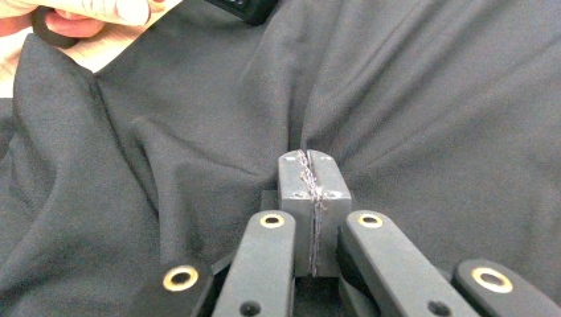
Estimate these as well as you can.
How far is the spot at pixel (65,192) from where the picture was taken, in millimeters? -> 118
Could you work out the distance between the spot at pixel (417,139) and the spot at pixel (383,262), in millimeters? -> 84
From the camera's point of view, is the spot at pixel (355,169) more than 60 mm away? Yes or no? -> yes
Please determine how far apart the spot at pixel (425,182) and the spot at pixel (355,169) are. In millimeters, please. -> 29
